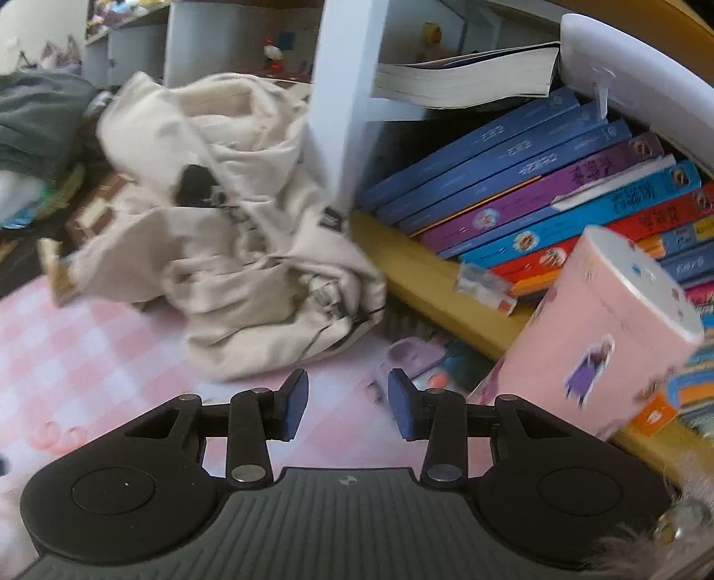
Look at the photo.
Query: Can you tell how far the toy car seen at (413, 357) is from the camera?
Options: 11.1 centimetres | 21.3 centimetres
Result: 21.3 centimetres
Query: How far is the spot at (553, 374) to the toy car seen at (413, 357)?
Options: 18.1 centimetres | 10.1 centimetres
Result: 10.1 centimetres
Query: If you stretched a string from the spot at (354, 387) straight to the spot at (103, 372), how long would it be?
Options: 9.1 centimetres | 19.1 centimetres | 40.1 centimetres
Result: 19.1 centimetres
